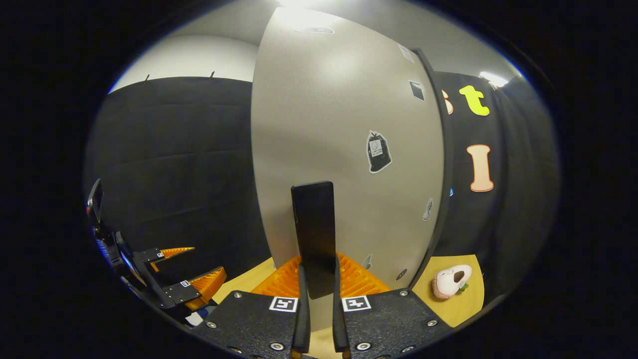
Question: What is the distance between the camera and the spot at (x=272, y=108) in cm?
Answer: 11.2 cm

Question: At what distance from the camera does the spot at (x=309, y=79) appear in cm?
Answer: 11.7 cm

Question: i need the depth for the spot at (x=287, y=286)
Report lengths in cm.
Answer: 8.8 cm

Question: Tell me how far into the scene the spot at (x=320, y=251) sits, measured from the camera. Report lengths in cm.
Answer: 12.4 cm

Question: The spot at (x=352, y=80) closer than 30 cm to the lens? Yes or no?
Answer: Yes

